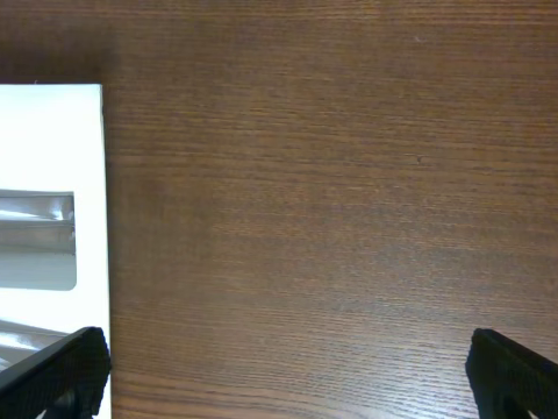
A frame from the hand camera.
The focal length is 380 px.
Question: What distance separates the spot at (456, 276) from the camera? Answer in a sentence.
Answer: The image puts the spot at (456, 276) at a depth of 24.4 centimetres.

Question: depth from camera for the spot at (256, 184)
Answer in a sentence.
Answer: The range from the camera to the spot at (256, 184) is 25.2 centimetres.

Question: Tell me the distance from the viewpoint to the spot at (128, 48). Answer in a sentence.
Answer: The spot at (128, 48) is at a depth of 25.4 centimetres.

Question: Please estimate how far the spot at (360, 176) lies from the spot at (456, 276). Answer in a sentence.
Answer: The spot at (360, 176) and the spot at (456, 276) sit about 9.0 centimetres from each other.

Question: For this image, is the spot at (496, 87) less than 42 centimetres away from the camera?
Answer: Yes

